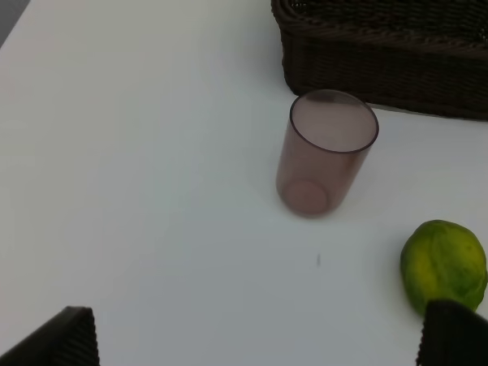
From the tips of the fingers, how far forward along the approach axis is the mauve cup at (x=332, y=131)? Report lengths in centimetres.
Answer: 29.2 cm
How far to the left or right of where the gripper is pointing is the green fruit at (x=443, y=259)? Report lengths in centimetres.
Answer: Right 14.1 cm
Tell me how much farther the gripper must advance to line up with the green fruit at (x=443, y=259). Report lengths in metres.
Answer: 0.213 m
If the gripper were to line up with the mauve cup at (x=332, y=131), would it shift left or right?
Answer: Right
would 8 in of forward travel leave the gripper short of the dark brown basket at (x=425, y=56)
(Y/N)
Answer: Y
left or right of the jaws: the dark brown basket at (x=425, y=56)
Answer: Right
